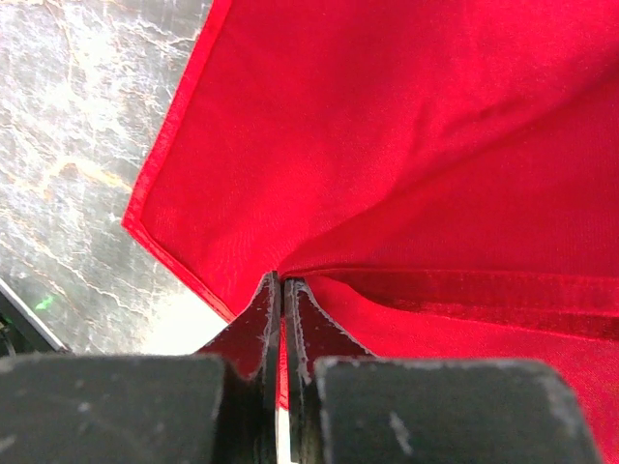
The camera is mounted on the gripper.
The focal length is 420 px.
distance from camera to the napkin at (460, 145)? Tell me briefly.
The distance between the lens and the napkin at (460, 145) is 6.8 in.
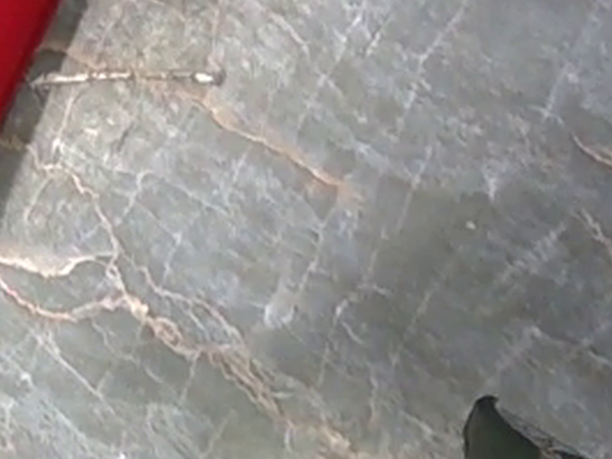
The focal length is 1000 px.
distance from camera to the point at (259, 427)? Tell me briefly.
The distance between the lens and the point at (259, 427) is 7.0 in.
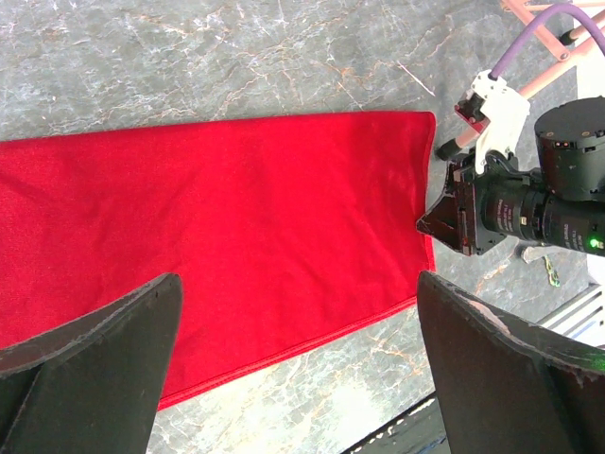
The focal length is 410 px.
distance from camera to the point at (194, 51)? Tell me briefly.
The distance between the lens and the point at (194, 51) is 13.4 in.
